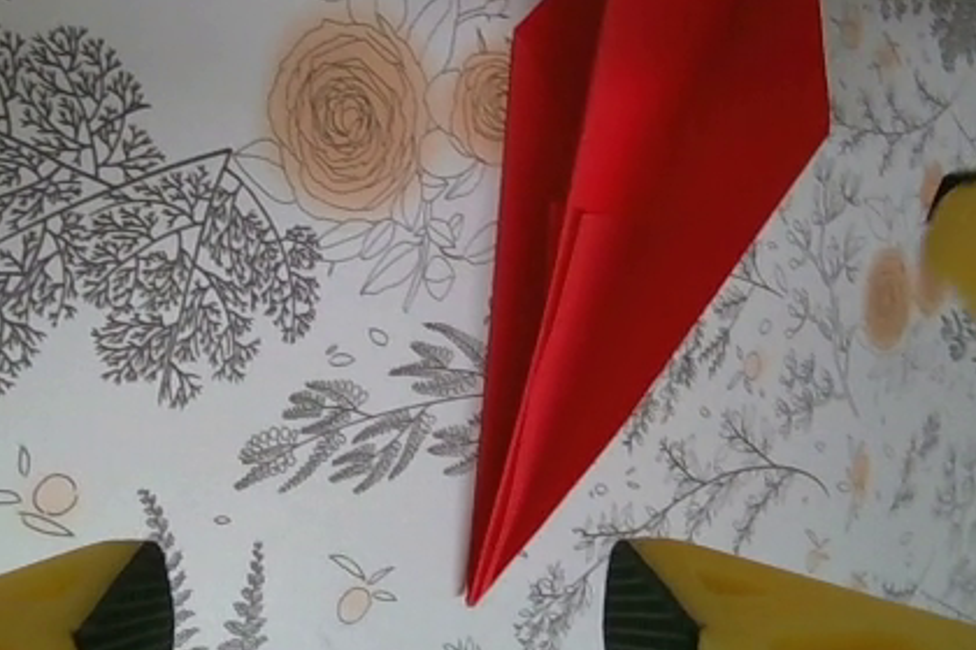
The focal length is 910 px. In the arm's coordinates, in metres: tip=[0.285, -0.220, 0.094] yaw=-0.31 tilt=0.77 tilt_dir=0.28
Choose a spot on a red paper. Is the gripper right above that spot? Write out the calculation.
Red paper: pixel (670, 80)
Going straight down, the gripper lands at: (93, 434)
Offset right in the picture ≈ 0.133 m
Offset up in the picture ≈ 0.067 m
Picture right, in the arm's axes = (cos(yaw), sin(yaw)) = (cos(-0.31), sin(-0.31)) = (0.952, -0.305)
Picture up, in the arm's axes = (-sin(yaw), cos(yaw)) = (0.305, 0.952)
Move = offset right × picture right + offset up × picture up = 0.133 × (0.952, -0.305) + 0.067 × (0.305, 0.952) = (0.147, 0.023) m
Target = tip + move = (0.285, -0.220) + (0.147, 0.023) = (0.432, -0.197) m
Length of the move = √(0.147² + 0.023²) = 0.149 m
Lined up (within 0.02 m)? 0.149 ≥ 0.02, so no
